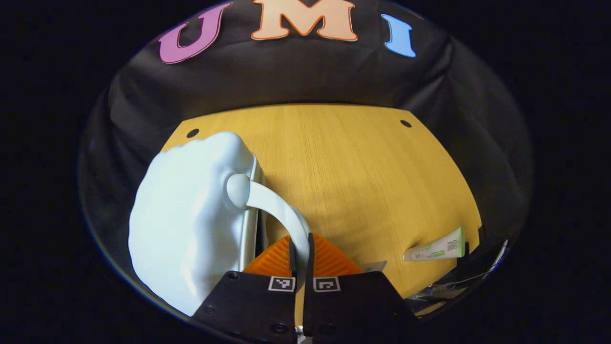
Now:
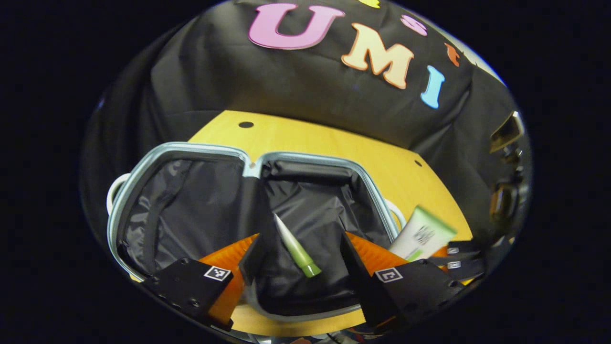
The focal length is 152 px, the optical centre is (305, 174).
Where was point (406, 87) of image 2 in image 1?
[358, 39]
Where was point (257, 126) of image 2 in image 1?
[201, 130]
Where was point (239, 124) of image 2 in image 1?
[187, 134]
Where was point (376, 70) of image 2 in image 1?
[303, 31]
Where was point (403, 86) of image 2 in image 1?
[352, 38]
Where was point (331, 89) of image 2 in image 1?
[258, 67]
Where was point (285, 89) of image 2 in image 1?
[216, 86]
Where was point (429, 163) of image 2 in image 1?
[425, 120]
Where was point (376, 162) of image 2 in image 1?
[328, 136]
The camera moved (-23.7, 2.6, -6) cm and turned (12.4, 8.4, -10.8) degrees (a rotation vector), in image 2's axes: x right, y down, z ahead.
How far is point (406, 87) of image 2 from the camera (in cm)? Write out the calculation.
Same point in image 1: (358, 39)
Lens distortion: too large to triangulate
Depth ≈ 45.0 cm
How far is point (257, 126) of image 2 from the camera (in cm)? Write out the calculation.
Same point in image 1: (201, 130)
Lens distortion: too large to triangulate
Depth ≈ 47.6 cm
